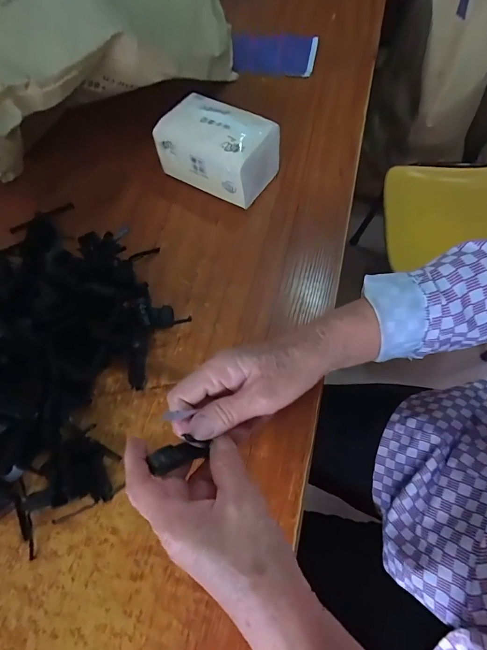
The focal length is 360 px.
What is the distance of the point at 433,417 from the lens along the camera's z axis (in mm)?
393

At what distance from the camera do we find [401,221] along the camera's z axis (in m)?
0.918

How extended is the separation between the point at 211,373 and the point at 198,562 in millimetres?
113

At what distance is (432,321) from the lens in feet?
0.946

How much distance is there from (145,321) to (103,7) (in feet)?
1.213

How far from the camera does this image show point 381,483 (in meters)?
0.416

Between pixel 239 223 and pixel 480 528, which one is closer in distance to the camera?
pixel 480 528

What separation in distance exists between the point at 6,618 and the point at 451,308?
1.412ft

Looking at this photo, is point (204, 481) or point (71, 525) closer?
point (204, 481)

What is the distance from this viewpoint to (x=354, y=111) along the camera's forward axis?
503 millimetres

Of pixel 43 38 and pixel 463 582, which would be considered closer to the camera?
pixel 463 582

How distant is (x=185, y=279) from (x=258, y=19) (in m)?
0.662

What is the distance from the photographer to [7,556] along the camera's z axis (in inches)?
11.73

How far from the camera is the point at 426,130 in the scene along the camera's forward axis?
908 mm

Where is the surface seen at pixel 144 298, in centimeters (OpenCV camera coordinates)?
(-10.4, -2.8, 37.7)

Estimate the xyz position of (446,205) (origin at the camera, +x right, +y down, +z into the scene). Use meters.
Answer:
(0.488, -0.286, 0.858)

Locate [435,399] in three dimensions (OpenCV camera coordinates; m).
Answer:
(0.224, 0.087, 0.416)

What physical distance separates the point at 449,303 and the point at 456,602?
246 millimetres

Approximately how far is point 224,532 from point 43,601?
0.642ft

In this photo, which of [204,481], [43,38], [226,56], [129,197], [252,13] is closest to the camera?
[204,481]

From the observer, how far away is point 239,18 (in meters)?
0.752

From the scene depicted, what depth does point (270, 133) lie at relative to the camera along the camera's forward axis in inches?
15.78

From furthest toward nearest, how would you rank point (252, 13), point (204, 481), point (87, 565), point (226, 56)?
point (252, 13)
point (226, 56)
point (87, 565)
point (204, 481)
